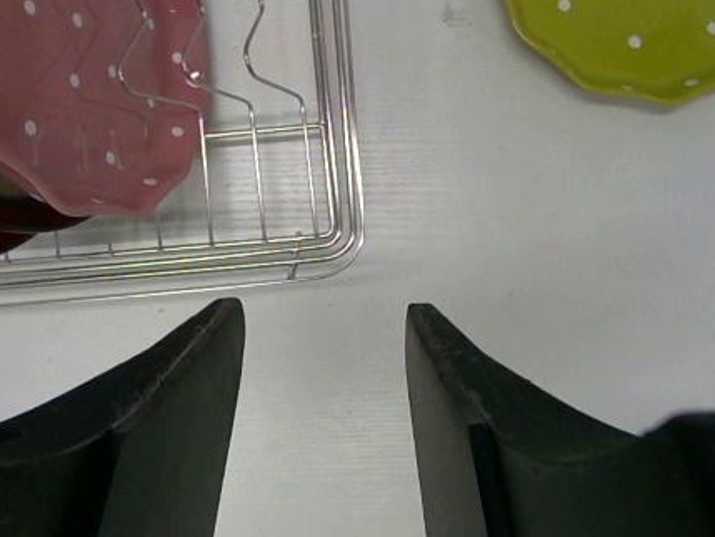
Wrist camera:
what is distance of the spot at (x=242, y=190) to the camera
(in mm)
About 391 millimeters.
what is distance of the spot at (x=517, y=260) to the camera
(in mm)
About 397 millimeters.
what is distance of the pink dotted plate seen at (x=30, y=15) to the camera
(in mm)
About 261 millimeters.
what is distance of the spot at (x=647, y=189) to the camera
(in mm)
About 396 millimeters.
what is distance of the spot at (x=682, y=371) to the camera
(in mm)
About 402 millimeters.
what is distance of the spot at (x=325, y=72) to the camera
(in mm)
About 390 millimeters.
